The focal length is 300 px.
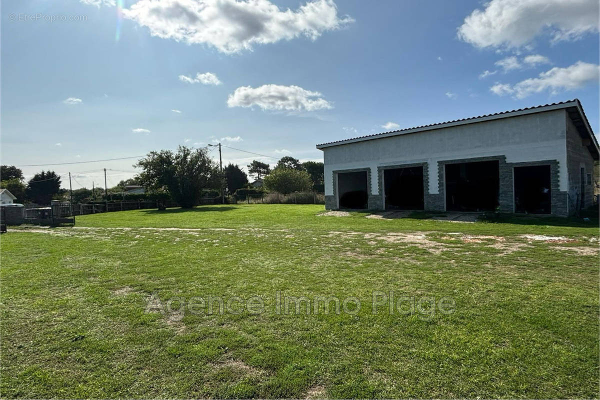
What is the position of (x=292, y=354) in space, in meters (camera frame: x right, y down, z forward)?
(-0.07, 1.42, 2.75)

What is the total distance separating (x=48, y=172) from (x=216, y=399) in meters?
66.0

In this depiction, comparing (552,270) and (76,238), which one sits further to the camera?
(76,238)

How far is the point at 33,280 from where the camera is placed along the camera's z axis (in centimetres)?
534

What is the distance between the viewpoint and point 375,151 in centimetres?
1892

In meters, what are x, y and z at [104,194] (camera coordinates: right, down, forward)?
(-29.60, -0.80, 45.25)

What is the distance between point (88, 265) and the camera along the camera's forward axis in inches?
255

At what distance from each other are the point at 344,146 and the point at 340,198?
365 cm

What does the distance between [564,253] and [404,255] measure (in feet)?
11.0

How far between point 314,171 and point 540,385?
200ft

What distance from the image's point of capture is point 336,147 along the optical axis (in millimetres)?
20922

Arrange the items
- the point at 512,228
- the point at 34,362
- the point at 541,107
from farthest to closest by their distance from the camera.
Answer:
1. the point at 541,107
2. the point at 512,228
3. the point at 34,362

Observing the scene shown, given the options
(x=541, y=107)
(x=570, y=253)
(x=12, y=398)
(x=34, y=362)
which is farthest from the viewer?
(x=541, y=107)

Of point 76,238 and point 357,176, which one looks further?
point 357,176

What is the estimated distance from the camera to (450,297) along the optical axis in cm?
400

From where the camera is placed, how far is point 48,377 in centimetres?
253

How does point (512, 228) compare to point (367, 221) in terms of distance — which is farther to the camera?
point (367, 221)

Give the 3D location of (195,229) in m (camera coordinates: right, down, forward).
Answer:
(-4.38, 1.24, 12.48)

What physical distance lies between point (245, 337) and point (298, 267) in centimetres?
277

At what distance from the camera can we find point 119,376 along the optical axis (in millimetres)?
2510

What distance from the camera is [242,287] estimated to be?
465 cm

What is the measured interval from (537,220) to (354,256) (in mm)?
9841

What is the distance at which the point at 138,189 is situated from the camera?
6900 centimetres
